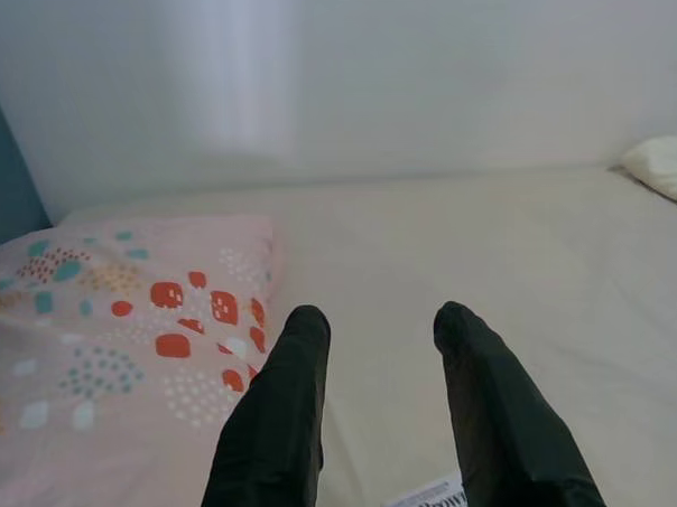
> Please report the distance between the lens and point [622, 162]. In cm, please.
103.1
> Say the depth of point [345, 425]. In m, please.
0.493
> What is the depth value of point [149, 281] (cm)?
44.9
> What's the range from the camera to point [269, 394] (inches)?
2.8
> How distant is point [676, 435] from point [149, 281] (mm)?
593
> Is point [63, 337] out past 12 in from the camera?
yes
